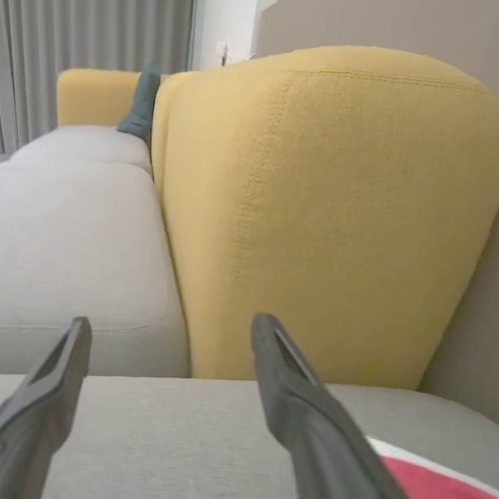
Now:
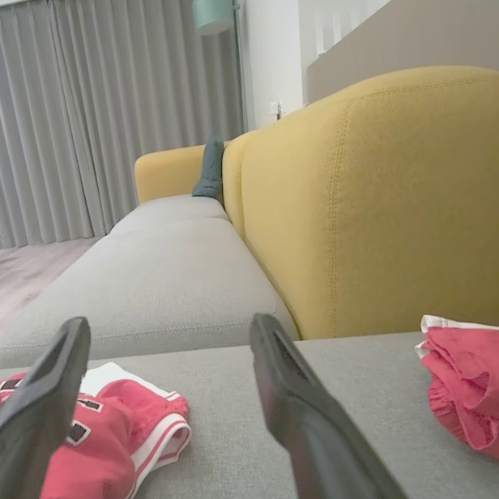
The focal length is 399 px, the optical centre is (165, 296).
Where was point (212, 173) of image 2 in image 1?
[143, 109]
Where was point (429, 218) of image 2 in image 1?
[355, 251]
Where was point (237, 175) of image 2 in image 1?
[165, 122]
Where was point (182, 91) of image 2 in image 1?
[127, 1]
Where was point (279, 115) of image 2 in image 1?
[224, 60]
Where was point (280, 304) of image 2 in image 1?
[174, 307]
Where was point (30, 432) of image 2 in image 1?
on the gripper
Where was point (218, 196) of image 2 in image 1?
[146, 137]
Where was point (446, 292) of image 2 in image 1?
[353, 336]
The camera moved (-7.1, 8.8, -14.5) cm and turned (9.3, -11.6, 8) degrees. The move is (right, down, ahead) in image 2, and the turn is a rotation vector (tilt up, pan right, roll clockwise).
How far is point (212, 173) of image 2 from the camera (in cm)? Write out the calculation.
Same point in image 1: (143, 109)
Lens distortion: small
With the camera's turn undone = (143, 109) rotated by (-9.3, 11.6, -8) degrees = (203, 182)
Disparity in x = 203 - 212 = -9 px, too small to triangulate
Depth by eye ≈ 240.9 cm
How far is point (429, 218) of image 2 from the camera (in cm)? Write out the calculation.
Same point in image 1: (355, 251)
Lens distortion: small
With the camera's turn undone = (355, 251) rotated by (-9.3, 11.6, -8) degrees = (458, 279)
Disparity in y = 279 - 218 = 61 px
Pixels from centre = 279 - 296 = -17 px
Depth = (focal length × move down - pixels from centre × move ahead) / disparity = (399 × 8.8 - (-17) × (-14.5)) / 61 = (3511.2 - 246.5) / 61 = 3264.7 / 61 = 53.5 cm
